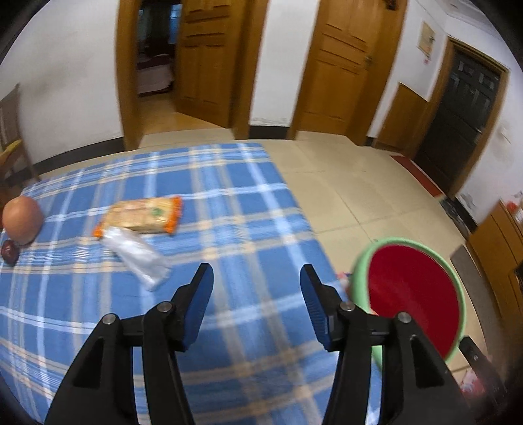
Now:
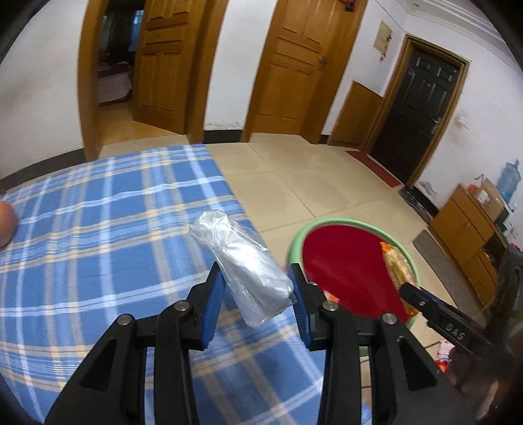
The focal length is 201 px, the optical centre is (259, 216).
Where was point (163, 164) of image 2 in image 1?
[216, 164]
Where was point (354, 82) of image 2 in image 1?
[400, 84]
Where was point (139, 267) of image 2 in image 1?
hidden
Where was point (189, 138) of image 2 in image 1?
[233, 132]
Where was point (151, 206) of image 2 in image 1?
[203, 215]
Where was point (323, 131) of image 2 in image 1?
[368, 133]
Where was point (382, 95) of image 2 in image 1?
[428, 99]
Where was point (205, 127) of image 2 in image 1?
[250, 122]
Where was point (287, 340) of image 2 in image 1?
hidden
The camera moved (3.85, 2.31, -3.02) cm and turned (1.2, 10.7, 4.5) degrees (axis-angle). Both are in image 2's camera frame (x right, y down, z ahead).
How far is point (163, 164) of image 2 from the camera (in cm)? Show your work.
Match in image 1: (216, 164)
Lens distortion: too large to triangulate
Estimated depth ≈ 30.4 cm
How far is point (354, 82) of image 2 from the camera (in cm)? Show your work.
Match in image 1: (400, 84)
Lens distortion: too large to triangulate
Estimated depth ≈ 167.7 cm
